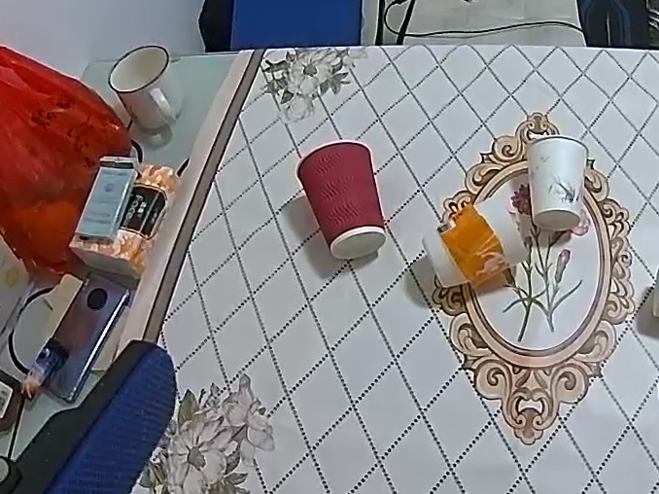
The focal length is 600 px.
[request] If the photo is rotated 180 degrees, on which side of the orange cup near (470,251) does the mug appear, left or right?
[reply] Right
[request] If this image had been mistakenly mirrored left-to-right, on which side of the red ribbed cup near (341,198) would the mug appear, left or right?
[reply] Right
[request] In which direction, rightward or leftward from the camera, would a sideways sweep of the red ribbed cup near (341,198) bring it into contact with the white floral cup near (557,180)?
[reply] Rightward
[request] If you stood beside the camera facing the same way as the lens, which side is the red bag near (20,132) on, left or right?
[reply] Left
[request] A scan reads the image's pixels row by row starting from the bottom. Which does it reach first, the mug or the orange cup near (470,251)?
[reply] The orange cup
